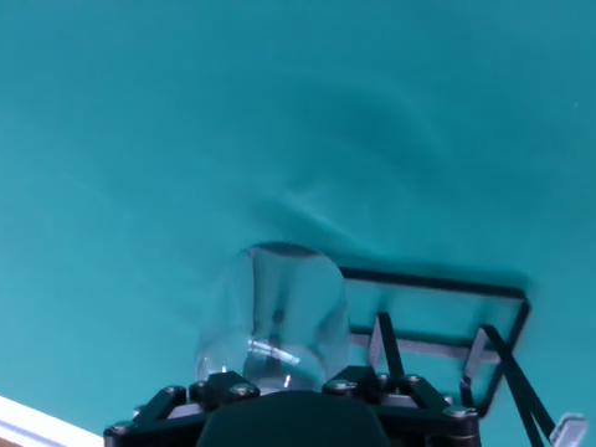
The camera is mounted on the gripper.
<question>depth from camera for pixel <505, 245>
In inches, please. Reply in plain English.</question>
<answer>It's about 15.1 in away.</answer>
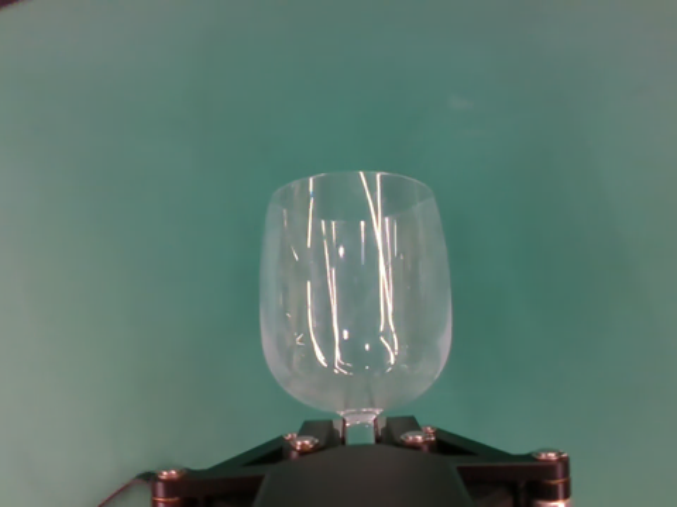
<question>depth from camera for pixel <3, 434>
In inches, please. Reply in plain English.</question>
<answer>It's about 15.4 in away.</answer>
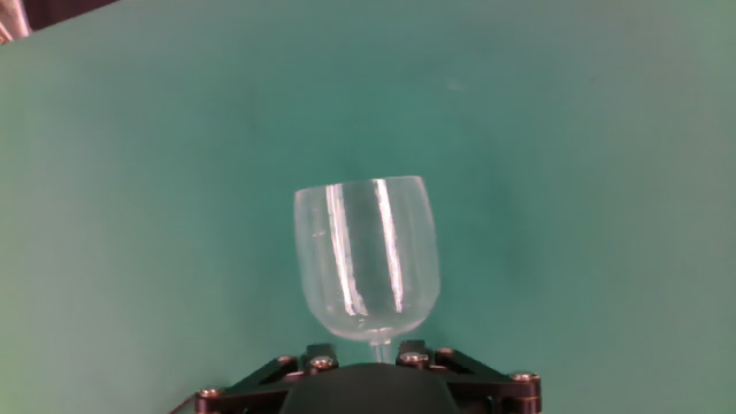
<question>depth from camera for pixel <294, 308>
In inches, please. Reply in plain English.</question>
<answer>It's about 14.6 in away.</answer>
